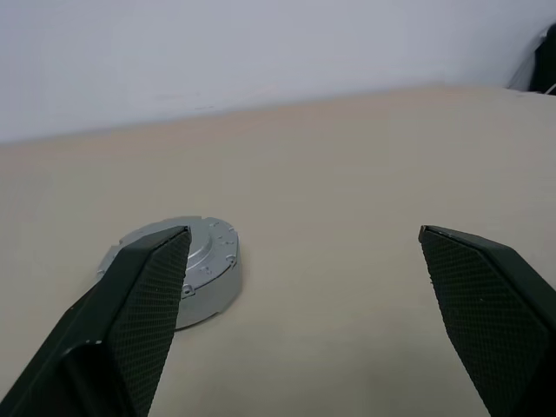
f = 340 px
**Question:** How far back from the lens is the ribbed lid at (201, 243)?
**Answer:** 21.5 centimeters or so.

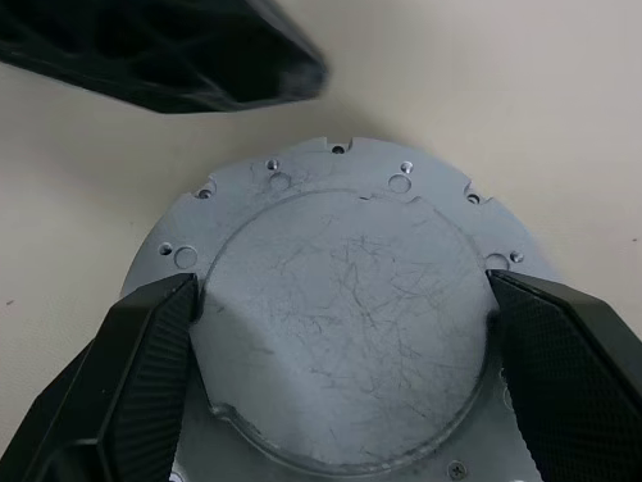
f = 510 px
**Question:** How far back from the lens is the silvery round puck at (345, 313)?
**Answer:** 9.3 centimeters or so.

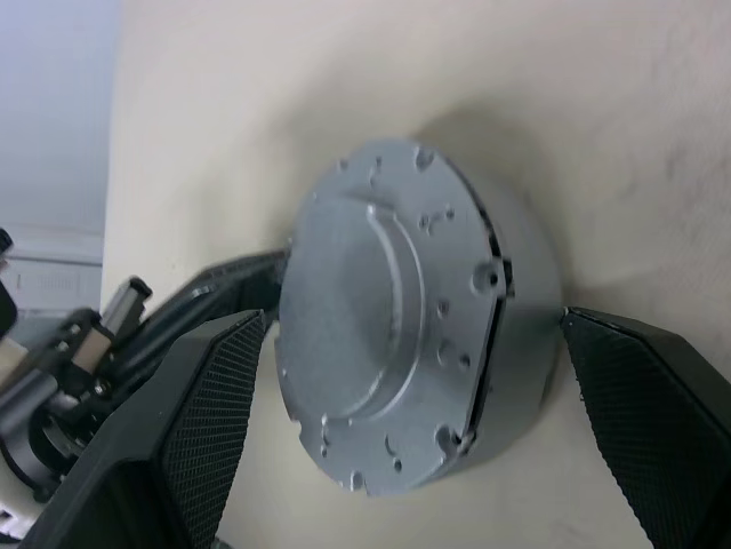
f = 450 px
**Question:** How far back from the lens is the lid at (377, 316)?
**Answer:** 10.0 centimeters or so.

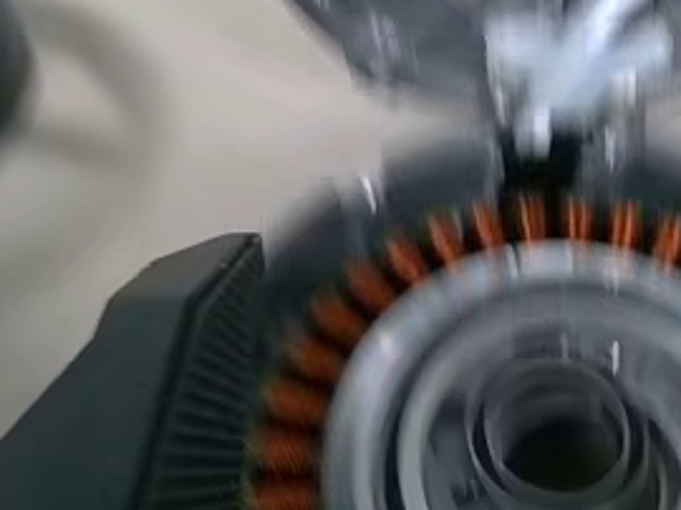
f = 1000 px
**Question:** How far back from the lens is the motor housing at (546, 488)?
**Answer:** 11.7 centimeters or so.

